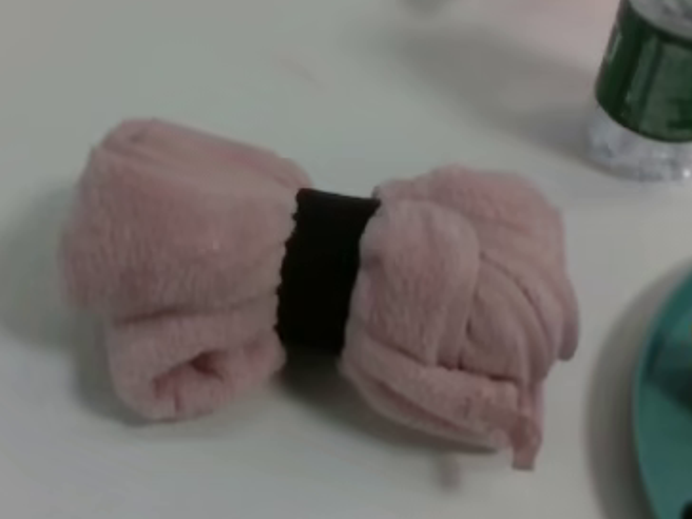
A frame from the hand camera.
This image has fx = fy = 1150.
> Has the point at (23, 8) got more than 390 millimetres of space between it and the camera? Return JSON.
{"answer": true}
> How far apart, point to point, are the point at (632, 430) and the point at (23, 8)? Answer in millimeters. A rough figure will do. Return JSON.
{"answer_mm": 386}
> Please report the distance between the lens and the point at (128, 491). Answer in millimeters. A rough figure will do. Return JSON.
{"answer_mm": 432}
